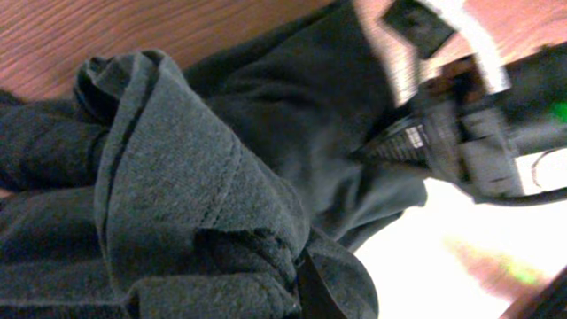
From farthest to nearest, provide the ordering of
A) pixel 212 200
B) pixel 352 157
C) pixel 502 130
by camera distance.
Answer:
1. pixel 352 157
2. pixel 502 130
3. pixel 212 200

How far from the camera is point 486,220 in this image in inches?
12.58

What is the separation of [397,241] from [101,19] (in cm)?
30.0

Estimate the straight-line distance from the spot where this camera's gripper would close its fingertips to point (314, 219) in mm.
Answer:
127

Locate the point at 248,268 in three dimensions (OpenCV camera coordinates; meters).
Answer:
(-0.009, 0.028, 0.074)

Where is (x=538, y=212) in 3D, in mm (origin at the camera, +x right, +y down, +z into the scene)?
(309, 63, 347)

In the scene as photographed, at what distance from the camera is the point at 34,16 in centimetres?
16.7

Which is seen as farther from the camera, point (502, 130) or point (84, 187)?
point (502, 130)

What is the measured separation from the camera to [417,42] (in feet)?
0.53

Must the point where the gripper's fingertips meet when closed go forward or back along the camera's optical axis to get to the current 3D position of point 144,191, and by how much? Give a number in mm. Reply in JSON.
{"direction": "back", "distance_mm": 19}

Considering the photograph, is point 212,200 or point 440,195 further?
point 440,195

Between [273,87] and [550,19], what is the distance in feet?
1.03

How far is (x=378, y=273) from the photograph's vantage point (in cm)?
28.2

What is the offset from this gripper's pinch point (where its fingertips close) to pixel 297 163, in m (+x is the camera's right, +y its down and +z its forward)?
(0.010, -0.031, 0.110)

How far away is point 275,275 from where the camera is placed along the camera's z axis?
74 mm

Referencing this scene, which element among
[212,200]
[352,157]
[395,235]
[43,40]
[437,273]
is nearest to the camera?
[212,200]

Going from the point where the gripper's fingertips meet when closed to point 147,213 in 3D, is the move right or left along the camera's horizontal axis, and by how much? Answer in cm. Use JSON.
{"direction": "left", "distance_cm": 3.5}

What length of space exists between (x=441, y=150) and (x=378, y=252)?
0.14 meters

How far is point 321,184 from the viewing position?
0.22 metres

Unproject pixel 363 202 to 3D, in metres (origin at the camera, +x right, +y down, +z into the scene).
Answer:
(0.064, 0.034, 0.232)

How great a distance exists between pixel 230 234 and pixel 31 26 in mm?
187

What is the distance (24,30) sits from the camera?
166 millimetres

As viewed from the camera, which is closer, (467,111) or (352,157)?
(467,111)

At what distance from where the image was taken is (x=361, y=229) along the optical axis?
0.817 ft

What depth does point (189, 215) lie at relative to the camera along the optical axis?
7.9cm

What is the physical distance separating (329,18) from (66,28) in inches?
6.89

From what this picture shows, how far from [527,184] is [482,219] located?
0.659ft
